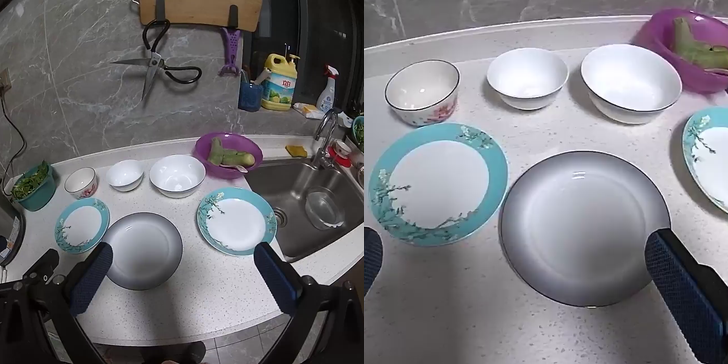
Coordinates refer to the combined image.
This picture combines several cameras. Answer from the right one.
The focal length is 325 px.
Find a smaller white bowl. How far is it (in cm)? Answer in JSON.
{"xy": [526, 77], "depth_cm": 52.8}
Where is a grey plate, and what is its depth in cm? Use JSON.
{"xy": [585, 228], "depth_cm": 36.6}
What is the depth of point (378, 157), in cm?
45.8
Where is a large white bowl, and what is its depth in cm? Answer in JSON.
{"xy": [631, 83], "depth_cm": 53.2}
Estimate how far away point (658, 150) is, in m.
0.439
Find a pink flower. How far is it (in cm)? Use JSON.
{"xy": [442, 112], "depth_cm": 45.7}
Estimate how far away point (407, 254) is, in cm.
36.0
